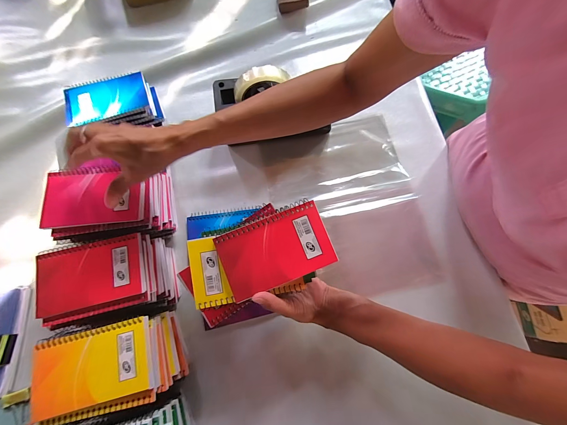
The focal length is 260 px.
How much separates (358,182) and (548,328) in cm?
97.8

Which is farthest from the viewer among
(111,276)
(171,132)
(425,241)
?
(425,241)

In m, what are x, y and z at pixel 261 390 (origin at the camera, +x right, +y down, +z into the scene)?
(-0.032, 0.261, 0.373)

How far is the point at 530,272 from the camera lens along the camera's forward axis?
35.2 cm

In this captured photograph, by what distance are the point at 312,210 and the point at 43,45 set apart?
752 mm

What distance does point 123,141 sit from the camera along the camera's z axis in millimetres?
271

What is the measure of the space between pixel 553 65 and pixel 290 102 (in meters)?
0.217

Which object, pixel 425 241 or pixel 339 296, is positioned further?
pixel 425 241

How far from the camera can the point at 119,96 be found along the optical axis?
466mm

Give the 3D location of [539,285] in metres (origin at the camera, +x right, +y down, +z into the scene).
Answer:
(0.363, 0.103, 0.362)

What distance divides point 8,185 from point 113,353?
41.8 cm

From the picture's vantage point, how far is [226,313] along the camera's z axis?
0.324 m

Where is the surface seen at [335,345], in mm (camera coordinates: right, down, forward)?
(82, 209, 401)

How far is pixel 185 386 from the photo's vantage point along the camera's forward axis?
375 millimetres

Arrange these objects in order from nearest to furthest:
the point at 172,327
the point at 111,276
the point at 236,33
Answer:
the point at 111,276, the point at 172,327, the point at 236,33

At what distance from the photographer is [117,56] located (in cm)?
56.0

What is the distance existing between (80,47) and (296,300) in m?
0.734

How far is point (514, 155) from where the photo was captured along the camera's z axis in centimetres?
23.0

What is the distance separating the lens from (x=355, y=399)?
0.379 meters

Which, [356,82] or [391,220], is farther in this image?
[391,220]

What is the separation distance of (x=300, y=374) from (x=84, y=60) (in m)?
0.745

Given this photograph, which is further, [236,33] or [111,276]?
[236,33]

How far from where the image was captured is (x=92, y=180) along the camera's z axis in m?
0.359
